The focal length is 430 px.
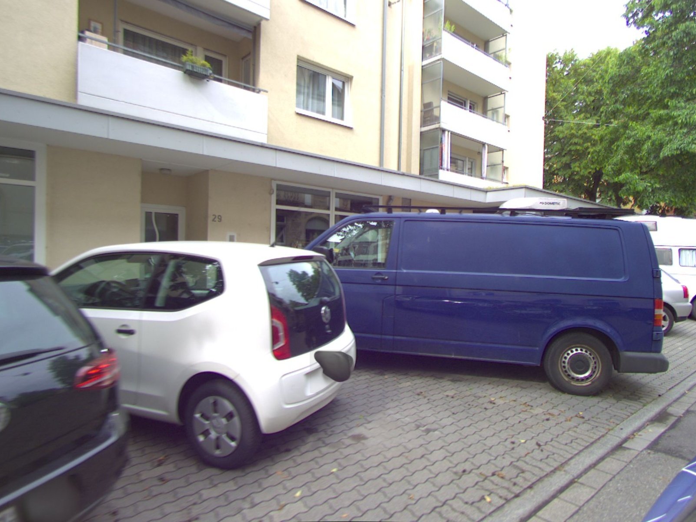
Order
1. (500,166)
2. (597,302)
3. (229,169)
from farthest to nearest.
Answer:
1. (500,166)
2. (229,169)
3. (597,302)

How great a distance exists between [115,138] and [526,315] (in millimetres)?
6550

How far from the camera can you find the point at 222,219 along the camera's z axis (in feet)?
31.9

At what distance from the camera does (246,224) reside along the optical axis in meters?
10.1

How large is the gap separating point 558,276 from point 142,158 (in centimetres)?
773

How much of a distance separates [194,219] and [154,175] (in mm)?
1320

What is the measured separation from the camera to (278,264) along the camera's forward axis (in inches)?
121

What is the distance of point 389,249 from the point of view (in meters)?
5.12

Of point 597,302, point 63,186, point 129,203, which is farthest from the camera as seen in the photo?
point 129,203

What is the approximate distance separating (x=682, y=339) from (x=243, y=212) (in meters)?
9.28

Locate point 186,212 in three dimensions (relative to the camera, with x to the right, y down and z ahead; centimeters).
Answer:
(-391, -114, 1046)

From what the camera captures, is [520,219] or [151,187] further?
[151,187]

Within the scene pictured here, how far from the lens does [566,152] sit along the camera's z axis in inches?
1201

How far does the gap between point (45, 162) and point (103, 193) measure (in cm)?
100

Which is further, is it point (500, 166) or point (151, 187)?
point (500, 166)

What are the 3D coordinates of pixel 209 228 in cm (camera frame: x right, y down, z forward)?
(-306, -69, 951)

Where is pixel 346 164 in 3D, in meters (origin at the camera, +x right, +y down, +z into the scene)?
(-0.03, -2.18, 10.09)

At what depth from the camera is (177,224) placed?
10361 millimetres

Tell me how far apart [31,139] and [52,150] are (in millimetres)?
408

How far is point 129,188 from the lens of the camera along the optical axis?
8428 mm

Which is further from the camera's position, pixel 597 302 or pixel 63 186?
pixel 63 186

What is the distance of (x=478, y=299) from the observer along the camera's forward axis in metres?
4.83

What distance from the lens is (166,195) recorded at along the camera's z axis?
10176mm
